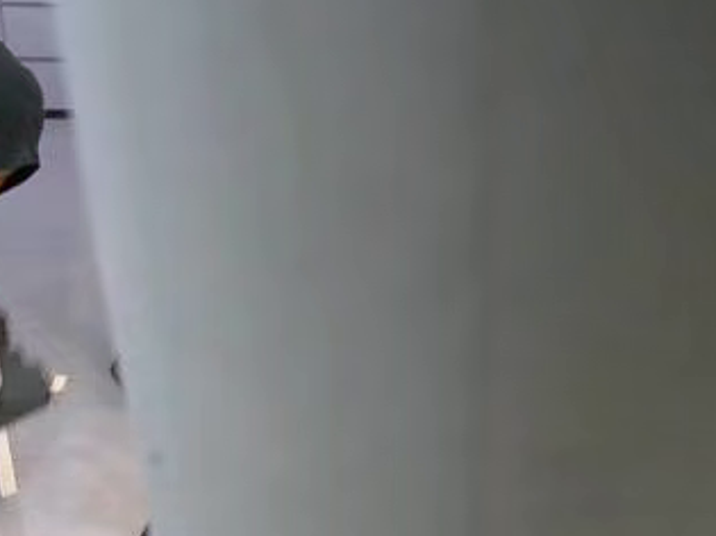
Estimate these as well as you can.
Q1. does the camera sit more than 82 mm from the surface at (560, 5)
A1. No.

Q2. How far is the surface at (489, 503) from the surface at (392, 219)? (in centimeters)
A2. Around 1.6 cm, point to point.

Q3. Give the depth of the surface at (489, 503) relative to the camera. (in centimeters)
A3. I'd say 4.8 cm.

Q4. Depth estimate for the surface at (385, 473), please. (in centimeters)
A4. About 4.9 cm from the camera.

